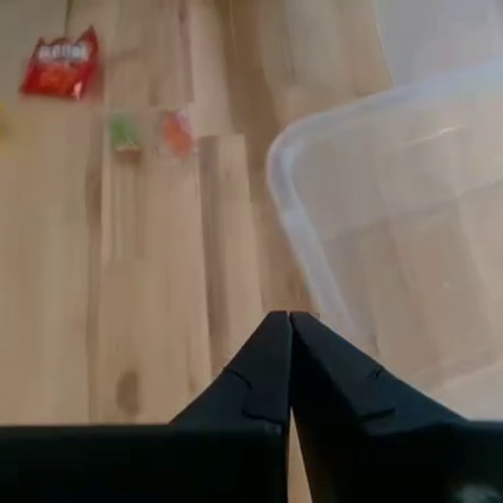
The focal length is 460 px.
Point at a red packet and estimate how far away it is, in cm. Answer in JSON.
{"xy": [63, 67], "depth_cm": 45.8}
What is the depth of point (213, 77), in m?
0.451
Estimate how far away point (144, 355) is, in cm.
36.0
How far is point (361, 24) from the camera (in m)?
0.468
